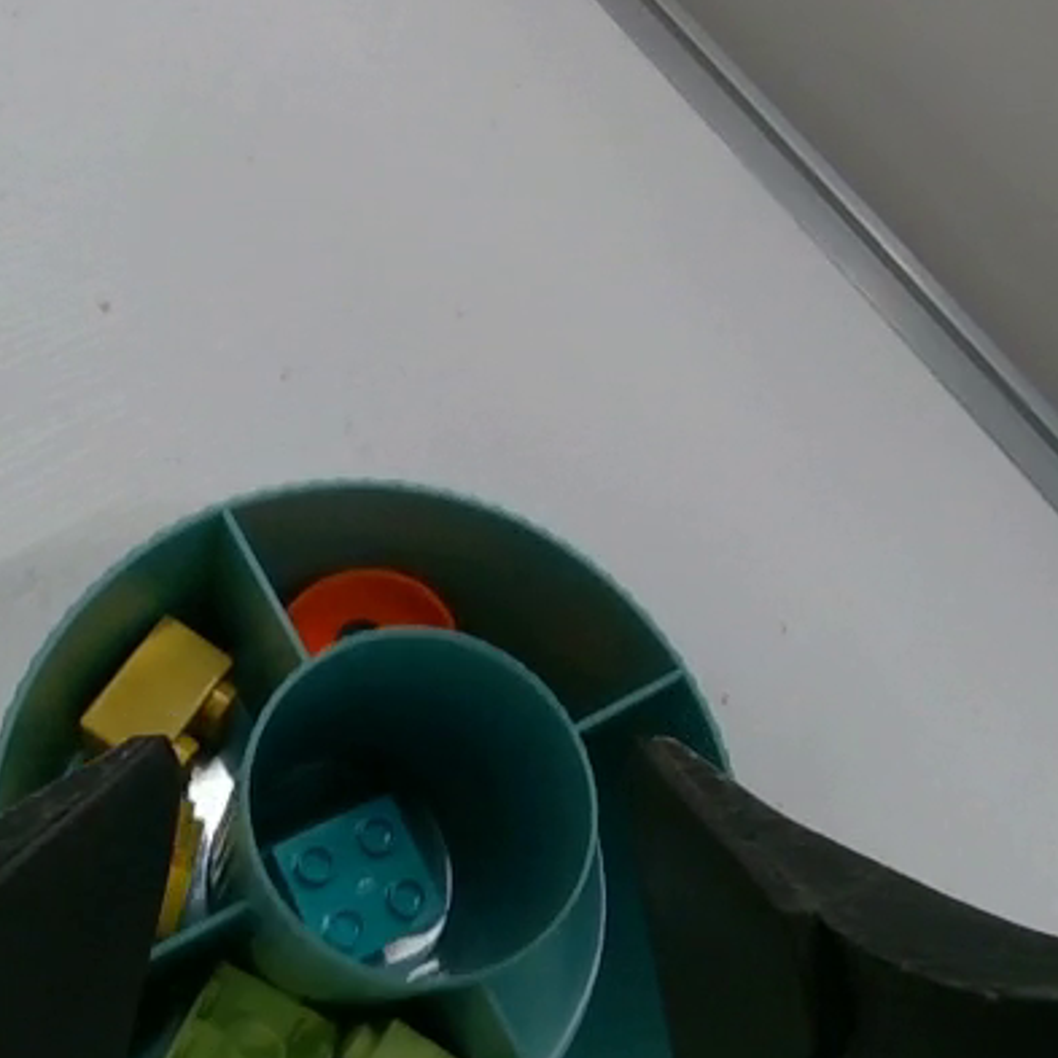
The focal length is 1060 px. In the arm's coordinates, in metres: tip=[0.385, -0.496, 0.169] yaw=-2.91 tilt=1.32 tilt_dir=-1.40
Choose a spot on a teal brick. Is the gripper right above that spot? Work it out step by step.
Teal brick: at (362, 876)
Going straight down, the gripper lands at: (300, 889)
Error right in the picture ≈ 0.014 m
Error up in the picture ≈ 0.004 m
Picture right, in the arm's axes = (cos(yaw), sin(yaw)) = (cos(-2.91), sin(-2.91)) = (-0.973, -0.230)
Picture up, in the arm's axes = (-sin(yaw), cos(yaw)) = (0.230, -0.973)
Move = error right × picture right + error up × picture up = 0.014 × (-0.973, -0.230) + 0.004 × (0.230, -0.973) = (-0.013, -0.007) m
Goal = tip + move = (0.385, -0.496) + (-0.013, -0.007) = (0.372, -0.503) m
Length of the move = √((-0.013)² + (-0.007)²) = 0.015 m
Lined up (within 0.02 m)? 0.015 < 0.02, so yes
